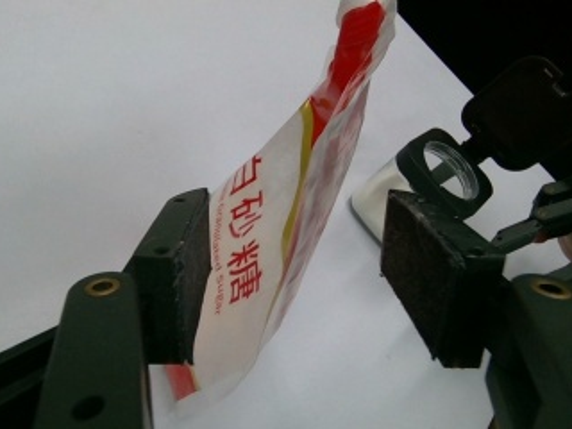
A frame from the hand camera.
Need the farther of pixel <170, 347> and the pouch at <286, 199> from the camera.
the pouch at <286, 199>
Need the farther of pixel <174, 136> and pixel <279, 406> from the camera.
pixel <174, 136>
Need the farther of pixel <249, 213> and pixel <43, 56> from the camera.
pixel <43, 56>
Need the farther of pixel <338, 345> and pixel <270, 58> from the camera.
pixel <270, 58>
